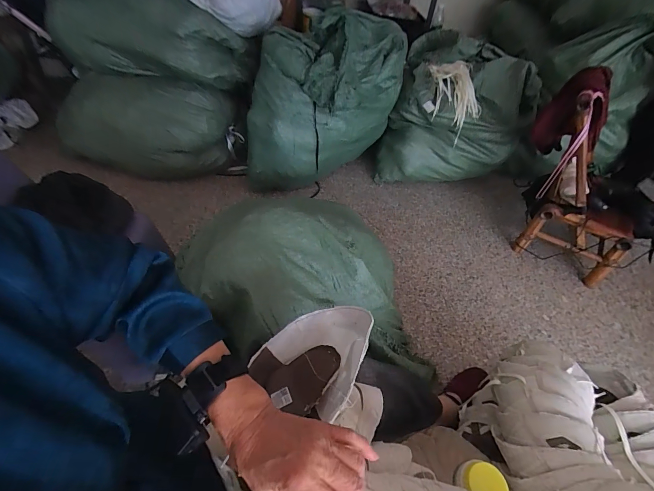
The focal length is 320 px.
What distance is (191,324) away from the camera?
0.337m

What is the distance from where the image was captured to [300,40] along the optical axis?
3.842 ft

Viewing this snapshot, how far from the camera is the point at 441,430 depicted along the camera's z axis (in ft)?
1.892

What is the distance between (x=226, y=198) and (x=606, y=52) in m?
1.647

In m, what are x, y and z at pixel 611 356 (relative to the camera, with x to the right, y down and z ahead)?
(0.908, 0.352, 1.012)

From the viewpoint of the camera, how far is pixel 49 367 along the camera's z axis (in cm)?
22.0

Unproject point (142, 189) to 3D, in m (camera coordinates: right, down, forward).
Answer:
(-0.821, -0.251, 1.410)

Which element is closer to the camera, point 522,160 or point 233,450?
point 233,450

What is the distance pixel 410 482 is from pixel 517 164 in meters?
1.411

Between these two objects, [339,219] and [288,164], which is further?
[288,164]

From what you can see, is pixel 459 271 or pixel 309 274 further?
pixel 459 271

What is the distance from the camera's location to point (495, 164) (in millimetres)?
1417

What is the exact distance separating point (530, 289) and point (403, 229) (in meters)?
0.514

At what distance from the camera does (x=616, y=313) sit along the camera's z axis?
3.692 ft

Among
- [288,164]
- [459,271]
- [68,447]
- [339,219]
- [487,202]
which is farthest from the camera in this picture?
[487,202]

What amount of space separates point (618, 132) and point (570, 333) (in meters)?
0.929

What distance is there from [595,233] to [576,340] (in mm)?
375

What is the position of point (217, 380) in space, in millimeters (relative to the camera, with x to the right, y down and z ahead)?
(-107, 132, 309)

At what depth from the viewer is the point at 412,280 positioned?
1157 millimetres

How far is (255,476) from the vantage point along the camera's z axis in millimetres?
276

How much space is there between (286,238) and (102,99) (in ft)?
4.515

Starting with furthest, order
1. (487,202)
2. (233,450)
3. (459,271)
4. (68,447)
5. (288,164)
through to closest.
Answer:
(487,202), (288,164), (459,271), (233,450), (68,447)

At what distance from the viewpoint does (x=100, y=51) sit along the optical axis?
137.6 cm
